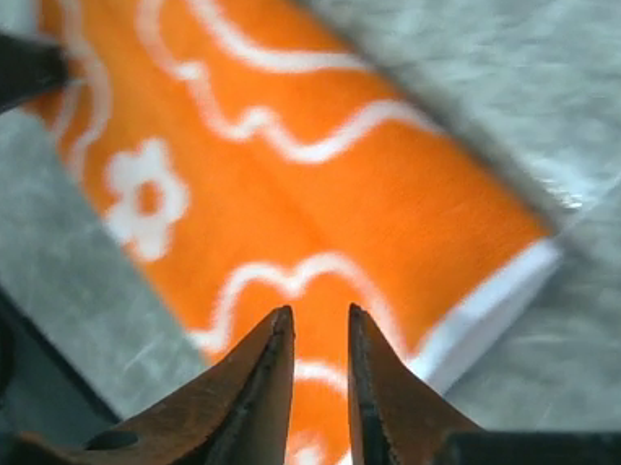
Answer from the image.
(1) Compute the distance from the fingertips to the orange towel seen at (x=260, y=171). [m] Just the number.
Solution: 0.076
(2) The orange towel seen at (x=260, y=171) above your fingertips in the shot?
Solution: yes
